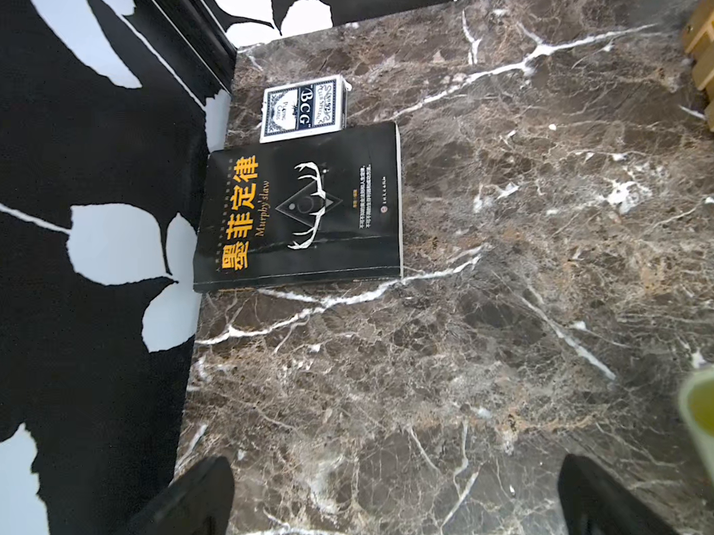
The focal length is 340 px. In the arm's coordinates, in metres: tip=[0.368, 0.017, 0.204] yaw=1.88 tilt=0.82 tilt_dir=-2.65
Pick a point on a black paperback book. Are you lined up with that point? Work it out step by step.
Black paperback book: pixel (301, 211)
Where the gripper would land, going straight down: (441, 427)
Offset right in the image ≈ -0.123 m
Offset up in the image ≈ 0.182 m
Image right, in the arm's axes = (cos(yaw), sin(yaw)) = (cos(1.88), sin(1.88)) = (-0.304, 0.953)
Image up, in the arm's axes = (-sin(yaw), cos(yaw)) = (-0.953, -0.304)
Move = offset right × image right + offset up × image up = -0.123 × (-0.304, 0.953) + 0.182 × (-0.953, -0.304) = (-0.136, -0.173) m
New position = tip + move = (0.368, 0.017) + (-0.136, -0.173) = (0.232, -0.156) m
Length of the move = √((-0.136)² + (-0.173)²) = 0.220 m
Lined up (within 0.02 m)? 0.220 ≥ 0.02, so no
